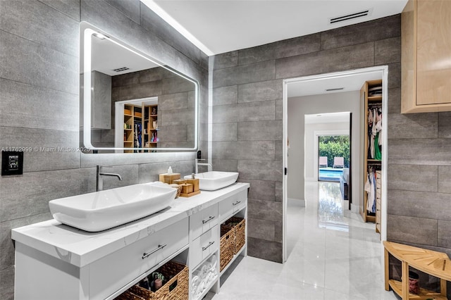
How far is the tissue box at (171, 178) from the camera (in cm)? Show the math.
Edges: (158, 179), (180, 178)
Physical size ≈ 20.0 cm
Size in the image = √((180 - 158)² + (179 - 178)²) = 22 px
Focal length ≈ 220 px
Distance = focal length · physical size / size in the image = 220 · 20.0 / 22 = 200.0 cm
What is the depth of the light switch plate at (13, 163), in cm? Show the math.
Edges: (12, 151), (12, 175)
Physical size ≈ 12.4 cm
Size in the image = 175 - 151 = 24 px
Distance = focal length · physical size / size in the image = 220 · 12.4 / 24 = 113.7 cm
